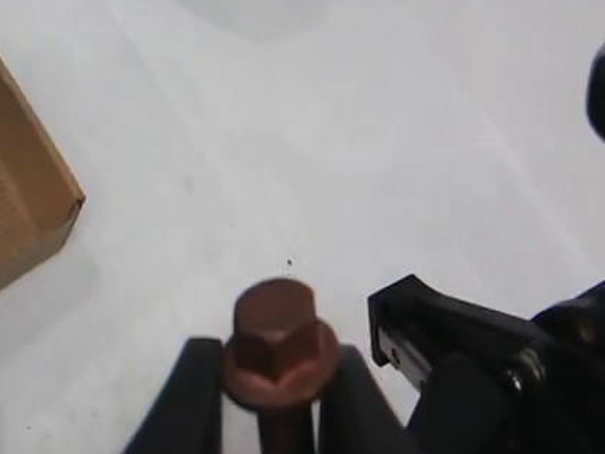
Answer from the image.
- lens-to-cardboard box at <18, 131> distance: 36.7 centimetres
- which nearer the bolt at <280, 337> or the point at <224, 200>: The bolt at <280, 337>
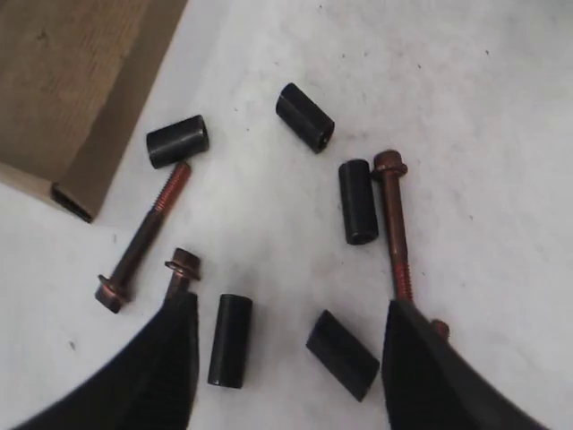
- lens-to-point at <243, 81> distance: 24.2 centimetres
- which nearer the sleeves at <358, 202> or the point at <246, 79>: The sleeves at <358, 202>
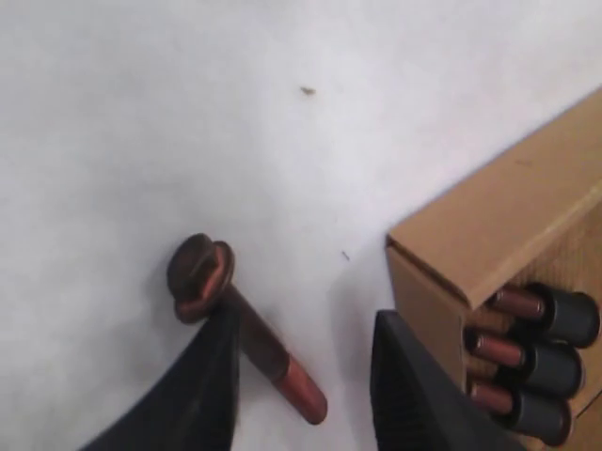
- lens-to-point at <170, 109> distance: 11.1 centimetres
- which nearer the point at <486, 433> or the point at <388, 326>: The point at <486, 433>
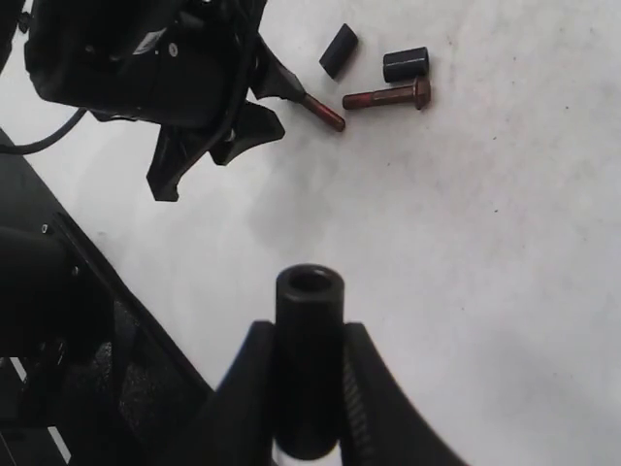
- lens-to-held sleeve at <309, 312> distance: 10.0 centimetres
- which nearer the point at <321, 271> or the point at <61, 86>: The point at <321, 271>
